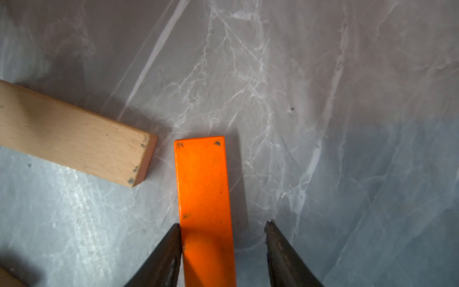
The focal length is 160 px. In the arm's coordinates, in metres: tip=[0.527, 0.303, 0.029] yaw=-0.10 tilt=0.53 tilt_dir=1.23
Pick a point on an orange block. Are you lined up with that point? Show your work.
Orange block: at (203, 186)
Going straight down, the gripper lands at: (225, 232)
Gap right in the picture ≈ -0.014 m
Gap up in the picture ≈ 0.026 m
Picture right, in the arm's axes = (cos(yaw), sin(yaw)) = (cos(-0.10), sin(-0.10)) = (0.995, -0.100)
Picture up, in the arm's axes = (-sin(yaw), cos(yaw)) = (0.100, 0.995)
Move = gap right × picture right + gap up × picture up = -0.014 × (0.995, -0.100) + 0.026 × (0.100, 0.995) = (-0.011, 0.027) m
New position = tip + move = (0.527, 0.303) + (-0.011, 0.027) = (0.516, 0.330) m
Length of the move = √((-0.011)² + 0.027²) = 0.029 m
Lined up (within 0.02 m)? 0.029 ≥ 0.02, so no
